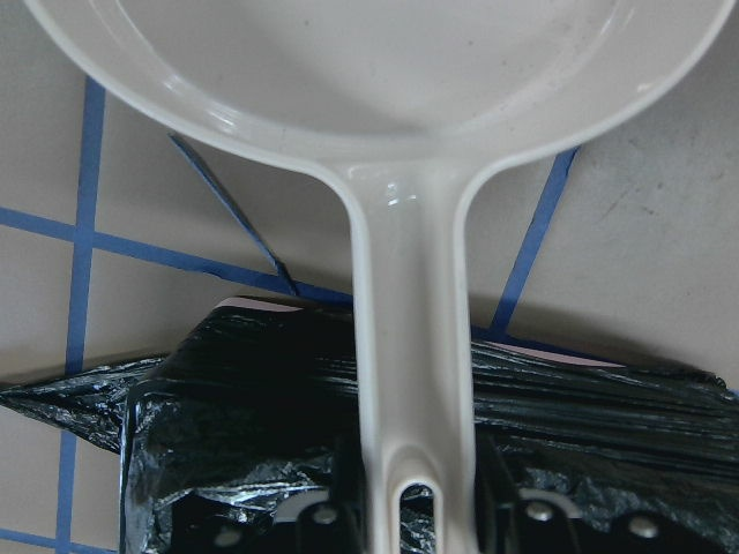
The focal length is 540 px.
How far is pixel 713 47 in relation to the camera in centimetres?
25.7

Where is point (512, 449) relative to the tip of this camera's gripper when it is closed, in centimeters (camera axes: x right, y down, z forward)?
(4.1, 0.8, 4.4)

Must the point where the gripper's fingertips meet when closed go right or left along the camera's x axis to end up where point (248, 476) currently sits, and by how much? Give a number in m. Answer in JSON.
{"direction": "left", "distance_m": 0.052}

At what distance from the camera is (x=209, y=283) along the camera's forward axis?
0.299 m

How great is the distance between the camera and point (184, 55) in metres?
0.178

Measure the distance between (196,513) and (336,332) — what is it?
0.383 ft

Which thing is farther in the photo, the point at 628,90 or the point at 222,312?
the point at 222,312

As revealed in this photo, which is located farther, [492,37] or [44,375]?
[44,375]

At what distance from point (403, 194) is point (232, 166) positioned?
0.158 meters

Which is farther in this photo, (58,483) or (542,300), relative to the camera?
(58,483)

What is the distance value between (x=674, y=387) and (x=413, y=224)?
0.737 ft

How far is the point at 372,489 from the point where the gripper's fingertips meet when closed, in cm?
2.7

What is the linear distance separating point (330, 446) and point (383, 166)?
100 mm

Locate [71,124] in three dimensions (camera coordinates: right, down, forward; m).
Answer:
(-0.151, -0.078, 0.268)

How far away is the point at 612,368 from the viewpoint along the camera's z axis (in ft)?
0.974

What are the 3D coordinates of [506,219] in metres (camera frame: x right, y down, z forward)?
(0.072, -0.032, 0.287)

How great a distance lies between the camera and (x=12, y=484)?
349 mm

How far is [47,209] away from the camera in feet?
0.931

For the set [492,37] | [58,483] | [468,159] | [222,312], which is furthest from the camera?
[58,483]

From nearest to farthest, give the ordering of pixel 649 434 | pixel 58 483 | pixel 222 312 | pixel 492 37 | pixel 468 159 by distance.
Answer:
pixel 468 159
pixel 492 37
pixel 649 434
pixel 222 312
pixel 58 483

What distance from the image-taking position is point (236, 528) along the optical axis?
4.24 inches

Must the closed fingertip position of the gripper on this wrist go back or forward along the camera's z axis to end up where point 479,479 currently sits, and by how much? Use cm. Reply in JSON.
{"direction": "back", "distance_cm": 2.6}

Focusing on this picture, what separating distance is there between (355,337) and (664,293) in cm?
17.8

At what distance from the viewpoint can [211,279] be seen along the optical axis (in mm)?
299

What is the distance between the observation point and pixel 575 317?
0.308 meters

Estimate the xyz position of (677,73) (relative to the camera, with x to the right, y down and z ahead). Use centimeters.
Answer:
(8.7, -5.9, 15.3)

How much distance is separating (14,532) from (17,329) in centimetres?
16.0
